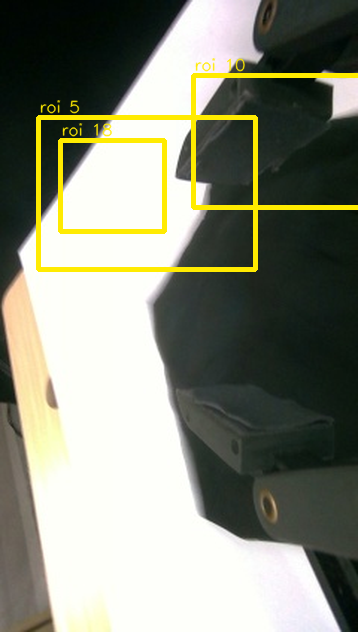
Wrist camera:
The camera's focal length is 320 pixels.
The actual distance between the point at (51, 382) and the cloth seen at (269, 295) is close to 29.8 centimeters.
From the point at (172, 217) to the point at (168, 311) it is 10.0 centimeters.
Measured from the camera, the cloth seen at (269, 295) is 23.2 centimeters away.
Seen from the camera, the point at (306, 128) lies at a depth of 7.5 centimeters.
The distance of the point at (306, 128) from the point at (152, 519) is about 26.1 centimeters.
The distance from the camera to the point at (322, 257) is 21.5 centimeters.
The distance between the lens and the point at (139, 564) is 23.7 centimeters.
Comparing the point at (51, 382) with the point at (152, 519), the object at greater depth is the point at (51, 382).
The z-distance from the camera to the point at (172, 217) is 31.9 centimeters.
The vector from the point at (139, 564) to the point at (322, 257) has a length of 25.6 centimeters.
